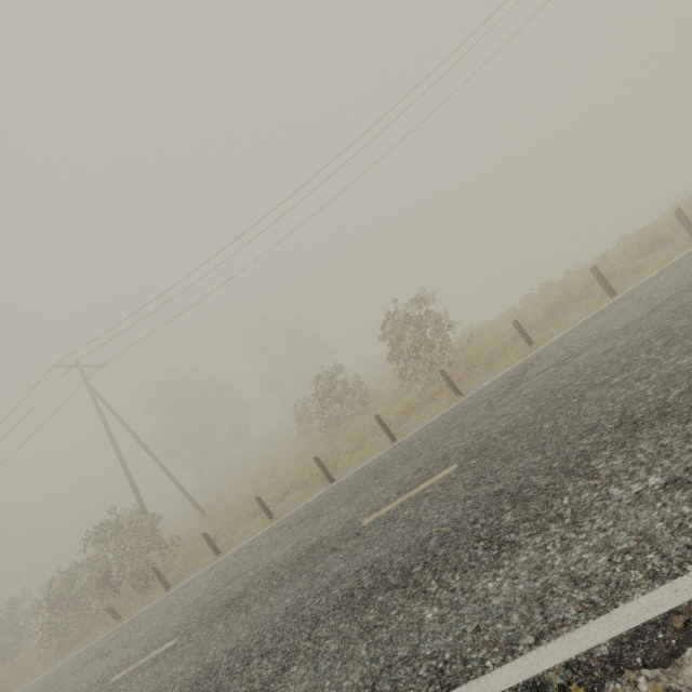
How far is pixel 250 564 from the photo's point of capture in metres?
8.95

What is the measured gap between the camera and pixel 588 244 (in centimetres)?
2223

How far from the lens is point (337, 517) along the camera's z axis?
8.00 m

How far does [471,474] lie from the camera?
594 cm

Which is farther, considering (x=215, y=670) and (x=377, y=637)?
(x=215, y=670)

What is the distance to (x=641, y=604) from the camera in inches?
111

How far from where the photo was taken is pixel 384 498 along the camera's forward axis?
286 inches

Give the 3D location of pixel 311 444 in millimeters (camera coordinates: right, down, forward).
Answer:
(-1892, 5495, 19219)

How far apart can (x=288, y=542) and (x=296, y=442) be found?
15.8 meters

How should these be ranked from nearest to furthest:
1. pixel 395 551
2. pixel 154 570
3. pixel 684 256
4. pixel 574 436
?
pixel 574 436
pixel 395 551
pixel 684 256
pixel 154 570

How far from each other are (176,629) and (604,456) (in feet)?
32.4

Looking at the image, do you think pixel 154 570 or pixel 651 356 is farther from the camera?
pixel 154 570

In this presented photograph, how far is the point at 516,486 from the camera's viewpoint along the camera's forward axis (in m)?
4.95

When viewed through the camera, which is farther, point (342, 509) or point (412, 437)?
point (412, 437)

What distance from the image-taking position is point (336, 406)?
25.6 m

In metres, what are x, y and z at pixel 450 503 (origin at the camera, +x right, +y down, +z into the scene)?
(1.69, 2.55, 5.61)

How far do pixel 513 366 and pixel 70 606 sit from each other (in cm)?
2200

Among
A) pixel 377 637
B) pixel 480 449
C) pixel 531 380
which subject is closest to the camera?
pixel 377 637
